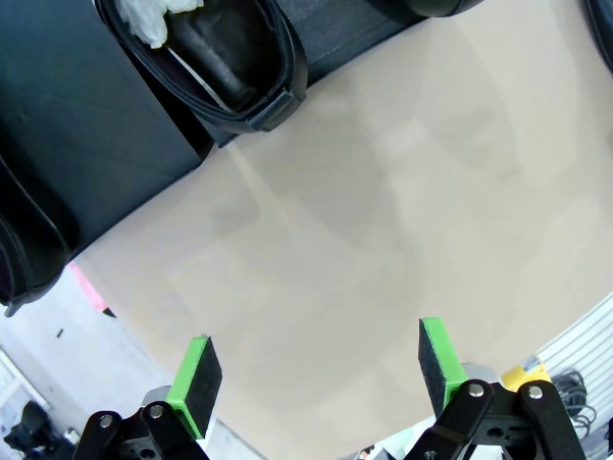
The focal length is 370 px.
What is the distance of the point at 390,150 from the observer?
31.2 cm

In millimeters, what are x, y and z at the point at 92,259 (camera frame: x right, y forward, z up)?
(-237, 362, -32)

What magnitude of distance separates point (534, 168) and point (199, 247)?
0.335 meters

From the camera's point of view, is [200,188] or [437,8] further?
[200,188]

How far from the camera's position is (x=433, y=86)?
292mm

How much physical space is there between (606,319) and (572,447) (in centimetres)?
65.3

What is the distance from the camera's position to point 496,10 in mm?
264

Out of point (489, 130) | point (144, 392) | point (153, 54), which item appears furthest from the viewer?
point (144, 392)

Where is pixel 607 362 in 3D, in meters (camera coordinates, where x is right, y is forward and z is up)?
(0.594, 0.522, -0.262)

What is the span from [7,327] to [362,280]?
2252mm

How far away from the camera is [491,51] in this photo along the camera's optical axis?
0.909 feet

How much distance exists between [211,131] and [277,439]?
0.379m

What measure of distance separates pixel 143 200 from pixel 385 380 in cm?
31.0

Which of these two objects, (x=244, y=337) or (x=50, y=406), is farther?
(x=50, y=406)

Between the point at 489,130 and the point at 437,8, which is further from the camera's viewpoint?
the point at 489,130

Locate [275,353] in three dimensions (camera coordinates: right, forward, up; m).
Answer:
(-0.033, 0.381, -0.132)

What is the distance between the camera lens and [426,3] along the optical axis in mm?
170

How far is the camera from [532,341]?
0.361 m

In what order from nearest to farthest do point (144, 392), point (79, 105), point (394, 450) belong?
point (79, 105), point (394, 450), point (144, 392)

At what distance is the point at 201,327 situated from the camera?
0.377 meters

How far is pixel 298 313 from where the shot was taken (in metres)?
0.365

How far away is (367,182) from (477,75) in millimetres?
141

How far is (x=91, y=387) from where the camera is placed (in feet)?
5.420
